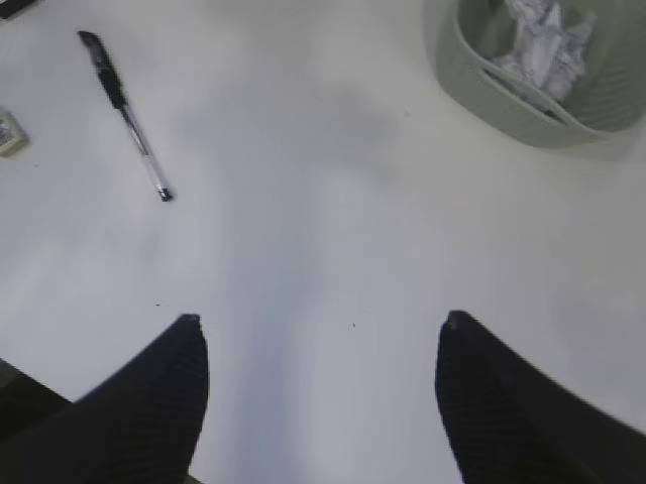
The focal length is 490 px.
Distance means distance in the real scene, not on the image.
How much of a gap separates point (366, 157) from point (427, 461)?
24.4 centimetres

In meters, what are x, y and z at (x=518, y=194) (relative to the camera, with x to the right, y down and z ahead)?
(0.162, -0.025, 0.417)

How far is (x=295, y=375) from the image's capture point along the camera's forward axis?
38.5cm

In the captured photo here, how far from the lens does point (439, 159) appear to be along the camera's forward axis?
41.5cm

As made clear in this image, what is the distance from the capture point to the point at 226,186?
15.70 inches

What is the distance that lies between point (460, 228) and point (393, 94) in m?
0.126

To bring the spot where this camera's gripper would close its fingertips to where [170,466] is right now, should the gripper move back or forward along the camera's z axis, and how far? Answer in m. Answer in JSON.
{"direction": "back", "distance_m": 0.028}

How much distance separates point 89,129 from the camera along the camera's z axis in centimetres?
39.6

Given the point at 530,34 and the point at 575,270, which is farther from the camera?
the point at 575,270

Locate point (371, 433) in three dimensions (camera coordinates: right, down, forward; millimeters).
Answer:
(36, 162, 385)

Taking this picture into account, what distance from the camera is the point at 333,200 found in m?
0.404

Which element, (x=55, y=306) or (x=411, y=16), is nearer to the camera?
(x=55, y=306)

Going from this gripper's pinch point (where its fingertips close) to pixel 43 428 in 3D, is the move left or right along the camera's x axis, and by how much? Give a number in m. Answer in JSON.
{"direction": "left", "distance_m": 0.040}

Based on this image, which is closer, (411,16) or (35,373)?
(35,373)

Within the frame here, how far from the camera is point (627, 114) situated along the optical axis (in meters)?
0.350

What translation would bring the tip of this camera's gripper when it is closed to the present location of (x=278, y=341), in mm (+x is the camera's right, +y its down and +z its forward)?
(-35, 67, 266)

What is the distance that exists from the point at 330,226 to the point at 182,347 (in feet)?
0.999

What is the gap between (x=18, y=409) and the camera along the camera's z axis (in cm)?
39.1

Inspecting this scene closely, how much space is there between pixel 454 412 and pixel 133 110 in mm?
370

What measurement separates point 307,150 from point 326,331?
5.78 inches

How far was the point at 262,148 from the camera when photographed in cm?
40.5

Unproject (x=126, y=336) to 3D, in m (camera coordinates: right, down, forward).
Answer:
(-0.151, 0.086, 0.381)

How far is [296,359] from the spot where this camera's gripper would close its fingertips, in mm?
279

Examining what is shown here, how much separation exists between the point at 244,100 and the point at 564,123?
0.241 m

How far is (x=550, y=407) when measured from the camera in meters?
0.077
